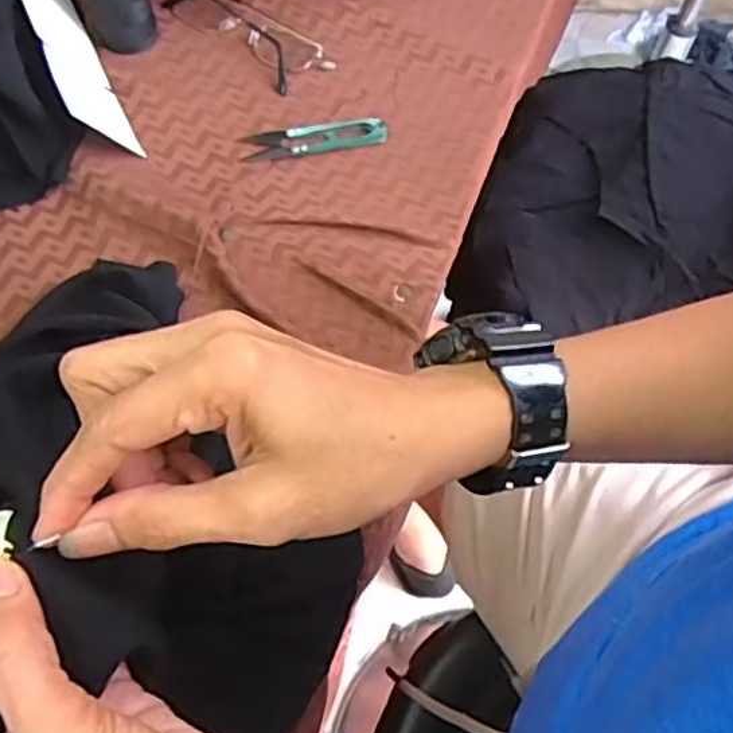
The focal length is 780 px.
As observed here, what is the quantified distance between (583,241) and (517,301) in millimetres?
84

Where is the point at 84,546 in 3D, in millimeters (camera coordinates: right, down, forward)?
(-91, 58, 258)

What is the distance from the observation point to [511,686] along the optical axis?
1.793 ft

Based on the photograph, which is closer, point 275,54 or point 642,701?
point 642,701

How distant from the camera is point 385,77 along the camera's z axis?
0.568 metres

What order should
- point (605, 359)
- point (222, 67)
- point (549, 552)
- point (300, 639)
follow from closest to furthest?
1. point (605, 359)
2. point (300, 639)
3. point (549, 552)
4. point (222, 67)

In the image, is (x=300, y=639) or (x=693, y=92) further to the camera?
(x=693, y=92)

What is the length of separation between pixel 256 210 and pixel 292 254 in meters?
0.044

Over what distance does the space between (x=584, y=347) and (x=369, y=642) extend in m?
0.789

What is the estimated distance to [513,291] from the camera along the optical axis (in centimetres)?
65.0

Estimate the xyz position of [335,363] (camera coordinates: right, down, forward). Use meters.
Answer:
(-0.011, -0.001, 0.270)

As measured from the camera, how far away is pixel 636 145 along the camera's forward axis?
69.2 centimetres

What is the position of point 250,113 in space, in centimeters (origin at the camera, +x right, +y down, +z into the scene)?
(-8.2, -17.9, 54.8)

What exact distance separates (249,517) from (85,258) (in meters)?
0.306

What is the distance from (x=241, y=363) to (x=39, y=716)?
111mm

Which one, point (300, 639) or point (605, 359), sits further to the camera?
point (300, 639)

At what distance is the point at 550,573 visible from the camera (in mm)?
514

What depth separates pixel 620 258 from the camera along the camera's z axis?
2.138 ft

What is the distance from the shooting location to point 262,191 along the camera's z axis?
520mm

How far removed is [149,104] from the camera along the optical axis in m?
0.545

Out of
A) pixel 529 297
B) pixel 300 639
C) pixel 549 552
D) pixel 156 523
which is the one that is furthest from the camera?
pixel 529 297

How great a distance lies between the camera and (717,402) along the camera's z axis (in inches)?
12.00

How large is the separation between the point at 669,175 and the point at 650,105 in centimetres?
8.1
